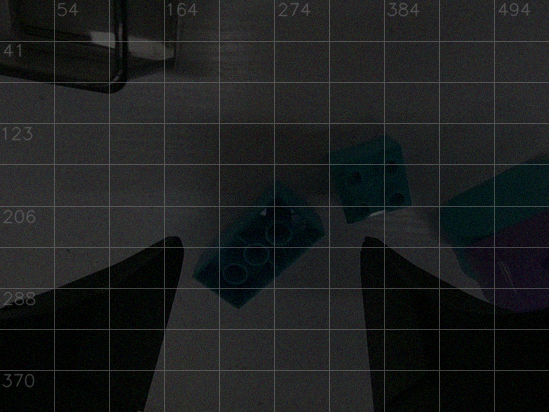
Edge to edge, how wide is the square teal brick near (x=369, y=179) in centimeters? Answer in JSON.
{"estimate_cm": 3.2}
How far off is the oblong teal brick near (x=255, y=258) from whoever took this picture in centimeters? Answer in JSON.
{"estimate_cm": 16.6}
